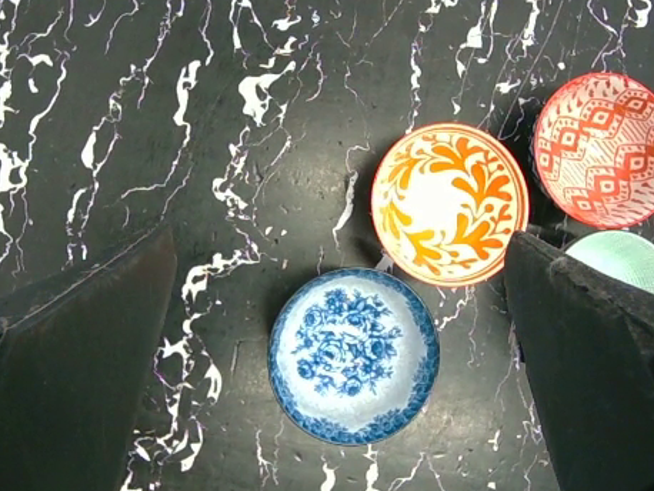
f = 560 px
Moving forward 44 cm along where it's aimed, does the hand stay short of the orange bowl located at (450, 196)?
No.
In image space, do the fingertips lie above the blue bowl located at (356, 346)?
Yes.
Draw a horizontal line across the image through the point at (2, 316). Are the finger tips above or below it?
Above.
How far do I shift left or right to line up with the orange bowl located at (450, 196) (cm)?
Right by 8.4 cm.
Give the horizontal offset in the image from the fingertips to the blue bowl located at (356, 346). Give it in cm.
Right by 1.1 cm.
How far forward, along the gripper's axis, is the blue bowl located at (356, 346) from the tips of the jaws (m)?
0.087 m.
